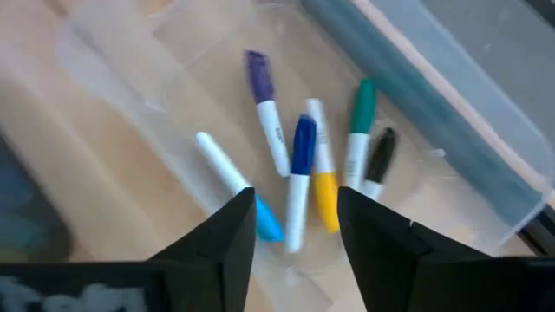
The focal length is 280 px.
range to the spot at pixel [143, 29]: 21 centimetres
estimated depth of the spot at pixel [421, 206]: 20 centimetres
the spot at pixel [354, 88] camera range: 20 centimetres
